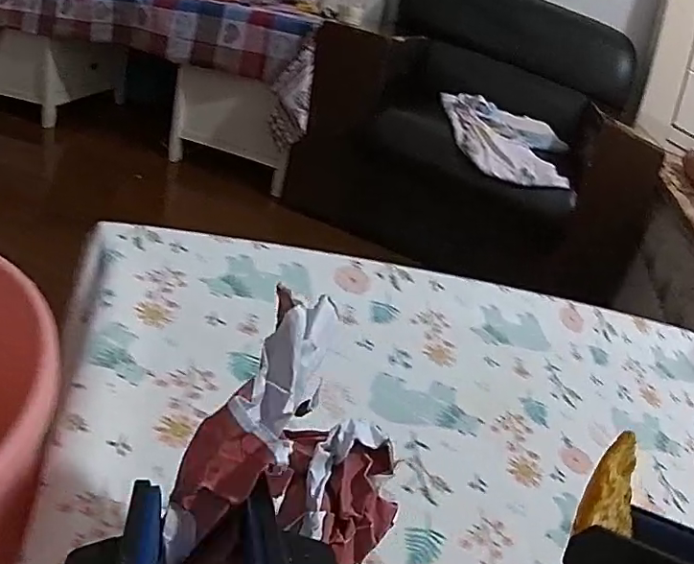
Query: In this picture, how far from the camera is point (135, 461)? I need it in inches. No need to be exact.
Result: approx. 9in
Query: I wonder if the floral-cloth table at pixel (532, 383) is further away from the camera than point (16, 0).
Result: nope
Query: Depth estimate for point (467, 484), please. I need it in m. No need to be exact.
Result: approx. 0.28m
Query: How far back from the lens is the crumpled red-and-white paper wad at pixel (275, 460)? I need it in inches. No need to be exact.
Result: approx. 5in
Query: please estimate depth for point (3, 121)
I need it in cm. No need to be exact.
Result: approx. 180cm
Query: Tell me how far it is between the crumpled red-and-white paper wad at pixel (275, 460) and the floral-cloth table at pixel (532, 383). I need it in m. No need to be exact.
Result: approx. 0.29m
